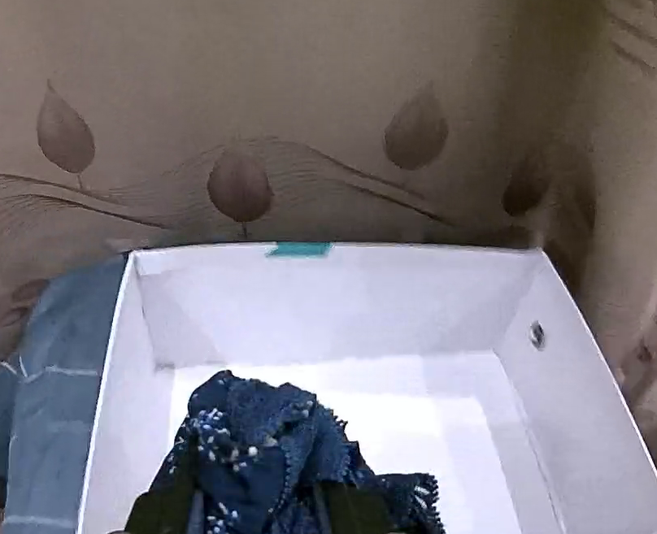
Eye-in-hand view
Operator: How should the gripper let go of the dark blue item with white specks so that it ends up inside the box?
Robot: Move it fully over the box, lower it gently, then open the jaws.
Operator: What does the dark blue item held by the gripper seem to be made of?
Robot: Soft patterned fabric
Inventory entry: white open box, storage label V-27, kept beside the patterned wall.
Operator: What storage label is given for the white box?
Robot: V-27
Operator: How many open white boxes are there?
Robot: One
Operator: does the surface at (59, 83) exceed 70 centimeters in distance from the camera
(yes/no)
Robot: no
